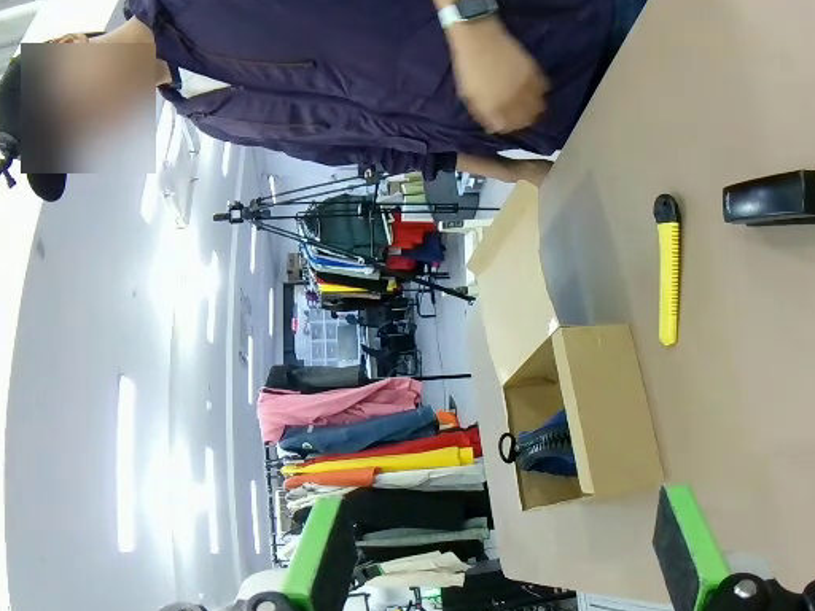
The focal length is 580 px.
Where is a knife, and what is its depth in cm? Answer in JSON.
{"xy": [666, 271], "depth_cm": 53.3}
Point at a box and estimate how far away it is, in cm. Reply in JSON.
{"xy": [604, 406], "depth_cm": 58.7}
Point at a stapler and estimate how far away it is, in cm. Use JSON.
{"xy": [791, 196], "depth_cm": 32.0}
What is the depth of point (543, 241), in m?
0.85
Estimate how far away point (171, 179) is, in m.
3.97
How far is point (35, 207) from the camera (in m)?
2.12
